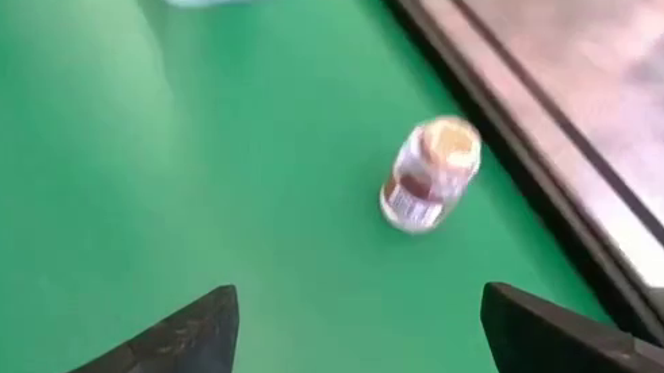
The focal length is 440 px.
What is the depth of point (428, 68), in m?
0.335
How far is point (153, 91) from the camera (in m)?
0.282
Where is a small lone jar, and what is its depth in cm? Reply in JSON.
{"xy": [428, 173], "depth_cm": 22.0}
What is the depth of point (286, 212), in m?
0.252
